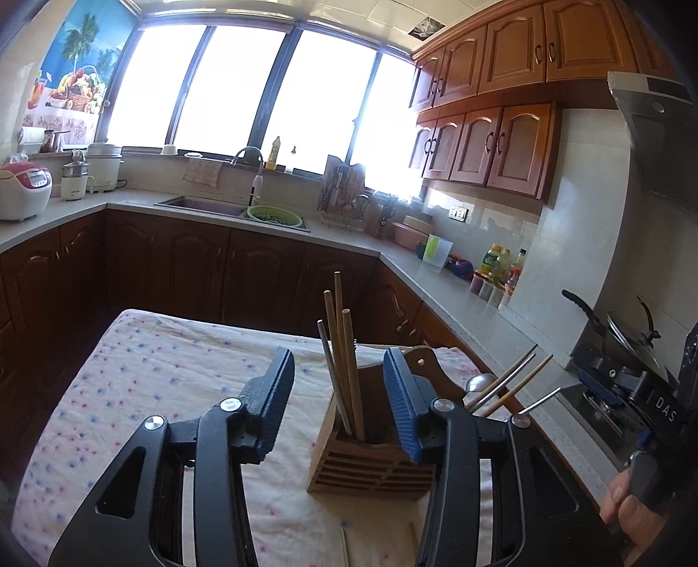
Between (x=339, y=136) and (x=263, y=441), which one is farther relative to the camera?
(x=339, y=136)

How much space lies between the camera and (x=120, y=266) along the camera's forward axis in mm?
1052

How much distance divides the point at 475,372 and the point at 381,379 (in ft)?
1.449

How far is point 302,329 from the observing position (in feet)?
4.569

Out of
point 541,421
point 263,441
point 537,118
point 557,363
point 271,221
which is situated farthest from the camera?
point 271,221

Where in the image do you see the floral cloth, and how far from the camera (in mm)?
[175,370], 338 mm

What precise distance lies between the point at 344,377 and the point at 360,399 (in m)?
0.024

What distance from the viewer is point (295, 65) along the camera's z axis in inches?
55.89

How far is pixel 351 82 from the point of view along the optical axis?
60.79 inches

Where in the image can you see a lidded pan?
(627, 336)

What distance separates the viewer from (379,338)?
112.4 centimetres

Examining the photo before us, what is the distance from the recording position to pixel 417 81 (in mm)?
1410

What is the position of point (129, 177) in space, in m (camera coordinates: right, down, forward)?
(-1.393, -0.738, 1.314)

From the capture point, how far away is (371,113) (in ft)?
5.473

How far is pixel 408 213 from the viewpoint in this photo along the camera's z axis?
1792 mm

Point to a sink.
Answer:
(201, 206)

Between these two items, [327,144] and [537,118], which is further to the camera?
[327,144]

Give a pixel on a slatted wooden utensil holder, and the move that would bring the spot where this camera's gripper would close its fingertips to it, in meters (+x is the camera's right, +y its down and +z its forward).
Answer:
[371, 462], offset (0.032, 0.127, 0.077)

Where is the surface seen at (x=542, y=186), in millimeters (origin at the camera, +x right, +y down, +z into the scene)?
(714, -344, 680)

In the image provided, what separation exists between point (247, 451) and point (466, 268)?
1.396 metres

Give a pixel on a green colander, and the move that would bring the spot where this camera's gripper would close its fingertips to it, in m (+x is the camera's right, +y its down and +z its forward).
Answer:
[272, 213], offset (-0.335, -0.418, 1.235)

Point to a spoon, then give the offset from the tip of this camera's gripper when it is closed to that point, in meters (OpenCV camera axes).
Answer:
(480, 383), offset (0.155, 0.069, 0.114)

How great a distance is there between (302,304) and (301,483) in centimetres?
110.3
